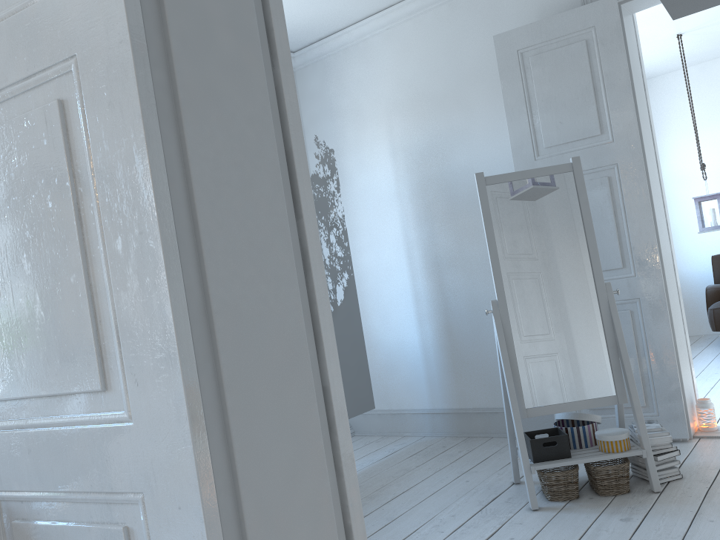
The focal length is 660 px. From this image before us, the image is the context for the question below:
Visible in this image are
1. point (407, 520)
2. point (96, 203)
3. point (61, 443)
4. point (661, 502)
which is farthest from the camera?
point (407, 520)

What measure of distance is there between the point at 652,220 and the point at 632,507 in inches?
58.8

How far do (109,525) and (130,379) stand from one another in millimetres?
264

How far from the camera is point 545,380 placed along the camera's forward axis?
9.67 feet

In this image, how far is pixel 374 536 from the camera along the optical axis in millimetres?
2766

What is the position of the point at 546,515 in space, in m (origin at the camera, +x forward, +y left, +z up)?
(2.69, -0.77, -1.01)

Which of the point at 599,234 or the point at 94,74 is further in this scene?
the point at 599,234

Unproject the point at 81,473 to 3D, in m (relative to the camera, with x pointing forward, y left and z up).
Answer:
(1.12, 0.48, -0.35)

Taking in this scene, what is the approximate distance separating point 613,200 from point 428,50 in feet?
5.11

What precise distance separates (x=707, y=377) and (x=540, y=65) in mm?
2764

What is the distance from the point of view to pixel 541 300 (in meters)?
2.99

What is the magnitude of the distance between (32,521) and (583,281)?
96.5 inches

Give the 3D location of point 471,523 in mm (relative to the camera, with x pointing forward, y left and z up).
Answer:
(2743, -470, -1064)

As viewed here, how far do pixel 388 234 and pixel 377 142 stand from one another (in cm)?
64

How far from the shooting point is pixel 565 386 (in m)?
2.94

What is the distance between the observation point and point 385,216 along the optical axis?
4.52 m

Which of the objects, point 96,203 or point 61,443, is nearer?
point 96,203

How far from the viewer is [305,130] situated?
4.90 meters

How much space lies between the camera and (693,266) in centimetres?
699

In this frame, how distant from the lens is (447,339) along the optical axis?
4.29 m

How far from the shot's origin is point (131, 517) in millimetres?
1076

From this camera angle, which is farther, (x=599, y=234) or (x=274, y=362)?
(x=599, y=234)

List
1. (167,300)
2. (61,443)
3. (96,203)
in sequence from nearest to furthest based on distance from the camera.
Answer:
(167,300) < (96,203) < (61,443)
